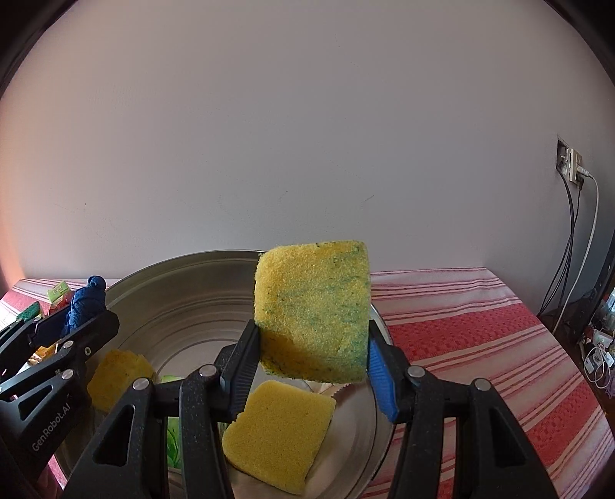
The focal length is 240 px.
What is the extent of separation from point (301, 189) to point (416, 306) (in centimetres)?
20.5

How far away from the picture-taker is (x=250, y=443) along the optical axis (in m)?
0.10

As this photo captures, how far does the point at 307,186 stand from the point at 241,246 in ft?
0.39

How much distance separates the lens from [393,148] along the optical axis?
0.26 meters

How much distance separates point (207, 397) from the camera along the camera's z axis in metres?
0.06

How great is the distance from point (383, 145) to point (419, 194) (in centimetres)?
8.6

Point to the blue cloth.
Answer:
(86, 303)

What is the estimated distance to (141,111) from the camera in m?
0.20

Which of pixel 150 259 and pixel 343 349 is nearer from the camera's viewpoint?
pixel 343 349

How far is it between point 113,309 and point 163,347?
0.07m

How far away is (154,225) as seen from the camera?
0.28 meters

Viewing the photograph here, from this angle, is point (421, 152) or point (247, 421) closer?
point (247, 421)

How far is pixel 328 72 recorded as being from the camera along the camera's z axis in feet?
0.68

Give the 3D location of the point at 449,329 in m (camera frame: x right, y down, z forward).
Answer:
(0.163, 0.075, 0.234)

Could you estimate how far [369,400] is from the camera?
16.5cm

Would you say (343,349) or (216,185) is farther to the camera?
(216,185)

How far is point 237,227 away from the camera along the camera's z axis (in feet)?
0.97

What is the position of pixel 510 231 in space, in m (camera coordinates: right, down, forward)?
(0.390, -0.065, 0.330)

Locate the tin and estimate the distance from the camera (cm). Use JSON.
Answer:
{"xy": [184, 291], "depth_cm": 24.2}
